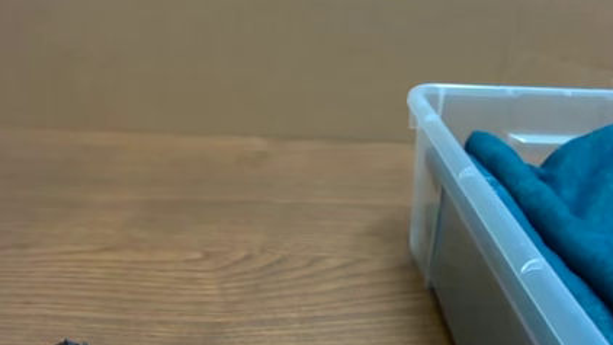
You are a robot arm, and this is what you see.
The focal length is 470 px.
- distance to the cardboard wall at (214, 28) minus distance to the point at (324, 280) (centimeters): 20.2
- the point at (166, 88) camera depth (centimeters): 60.5
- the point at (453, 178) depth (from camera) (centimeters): 25.4
